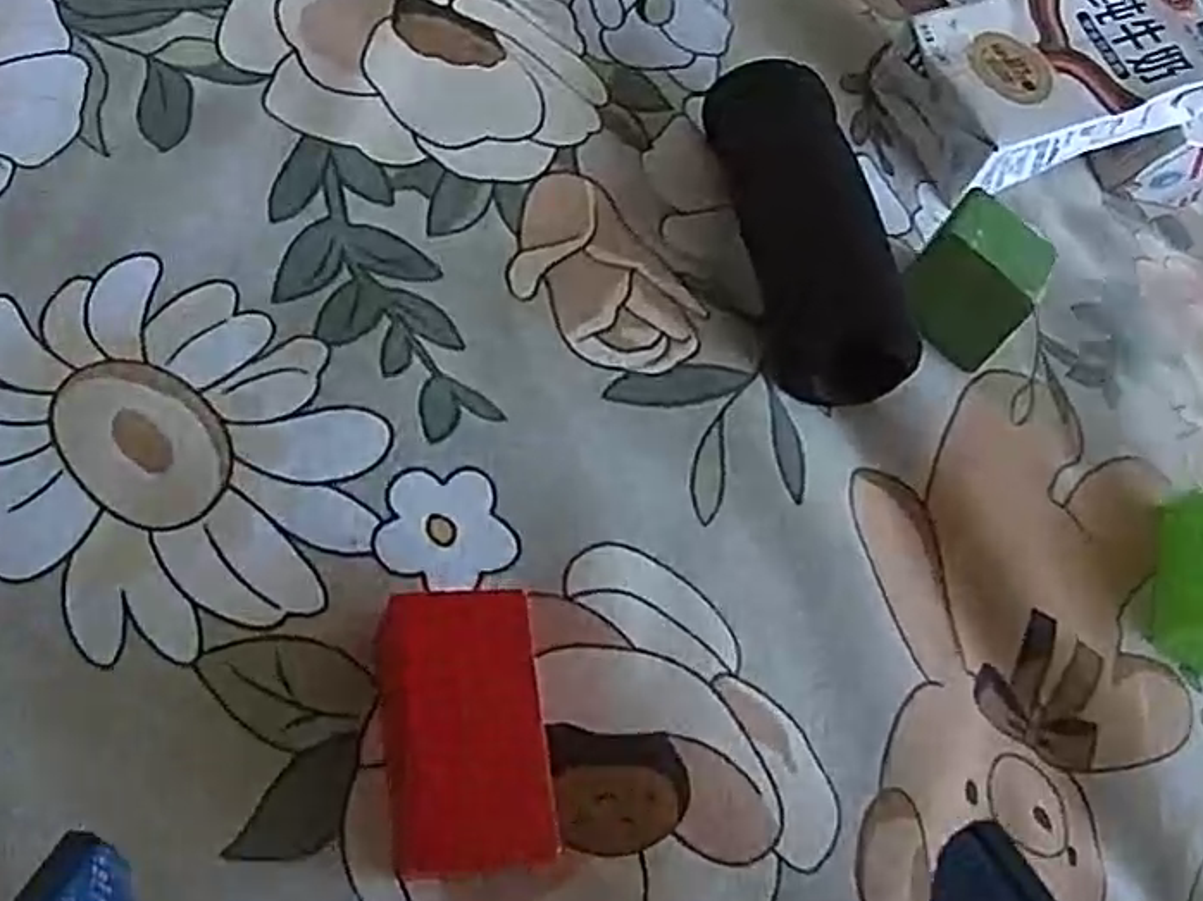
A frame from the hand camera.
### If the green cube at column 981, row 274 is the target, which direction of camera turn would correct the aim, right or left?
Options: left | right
right

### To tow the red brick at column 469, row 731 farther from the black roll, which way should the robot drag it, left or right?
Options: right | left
left

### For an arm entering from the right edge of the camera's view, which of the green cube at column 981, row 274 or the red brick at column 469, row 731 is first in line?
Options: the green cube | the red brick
the green cube

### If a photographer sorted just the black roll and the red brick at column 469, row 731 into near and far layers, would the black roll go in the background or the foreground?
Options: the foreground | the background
the background

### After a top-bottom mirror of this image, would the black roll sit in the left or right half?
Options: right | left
right

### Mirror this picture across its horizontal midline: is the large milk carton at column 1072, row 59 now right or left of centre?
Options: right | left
right

